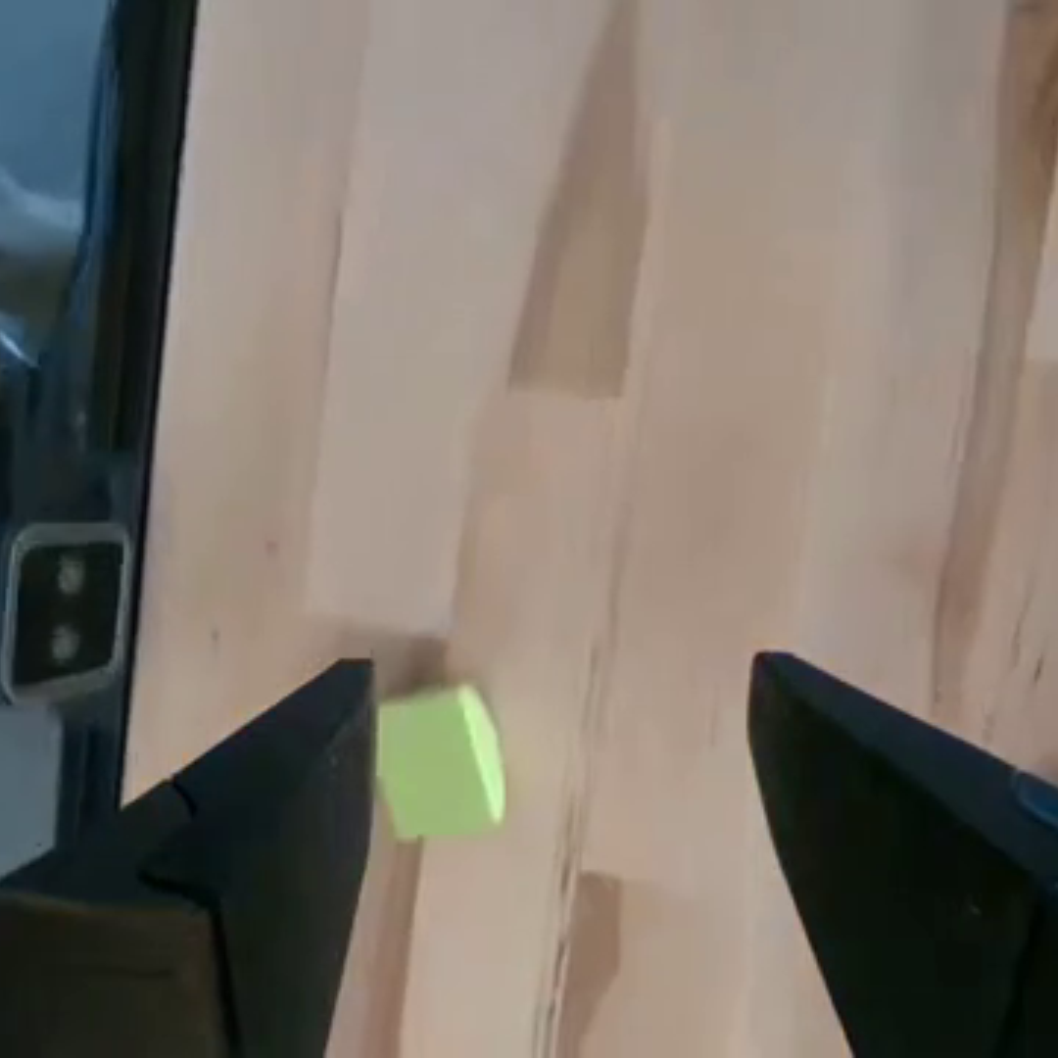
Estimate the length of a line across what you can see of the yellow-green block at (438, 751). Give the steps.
True size ~ 4.1 cm
Edges: (432, 685), (447, 834)
Size in pixels = sqrt((447 - 432)**2 + (834 - 685)**2) = 150 px
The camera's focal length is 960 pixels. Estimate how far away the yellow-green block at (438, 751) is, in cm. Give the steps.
Depth = focal length * true size / size in pixels = 960 * 4.1 / 150 = 26.2 cm
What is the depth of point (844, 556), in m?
0.23
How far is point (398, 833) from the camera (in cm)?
25.9
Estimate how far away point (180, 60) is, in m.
0.27
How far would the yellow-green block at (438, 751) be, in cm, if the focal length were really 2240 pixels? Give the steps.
Depth = focal length * true size / size in pixels = 2240 * 4.1 / 150 = 61.2 cm
